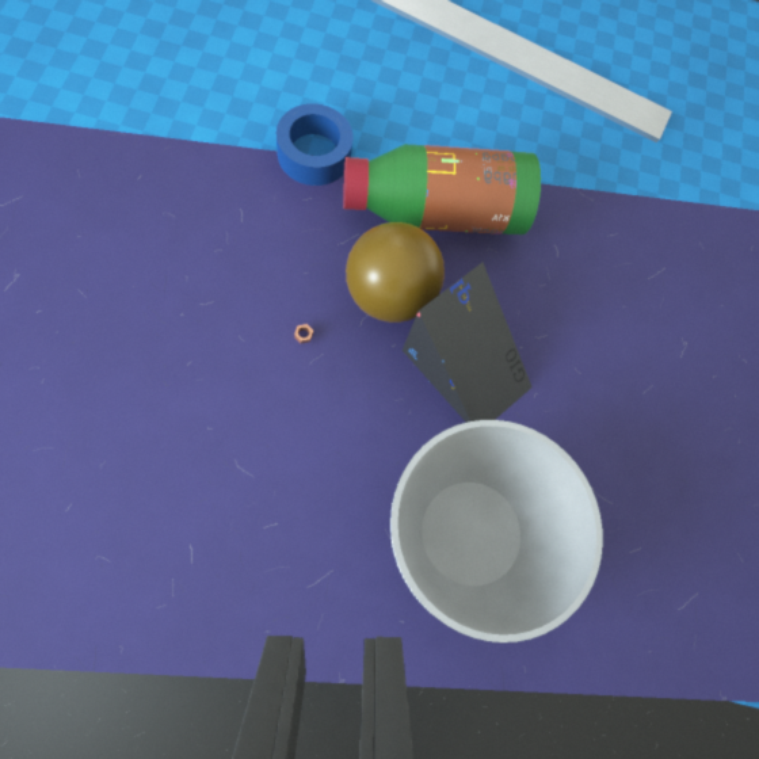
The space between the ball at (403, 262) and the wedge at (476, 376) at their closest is 0.5 centimeters.
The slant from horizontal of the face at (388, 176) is 34°.
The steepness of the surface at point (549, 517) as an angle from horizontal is 62°.
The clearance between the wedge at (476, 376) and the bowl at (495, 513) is 2.4 centimeters.
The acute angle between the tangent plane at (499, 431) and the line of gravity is 11°.
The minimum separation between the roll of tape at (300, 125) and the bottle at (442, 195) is 0.7 centimeters.
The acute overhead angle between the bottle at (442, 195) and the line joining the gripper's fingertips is 1°.
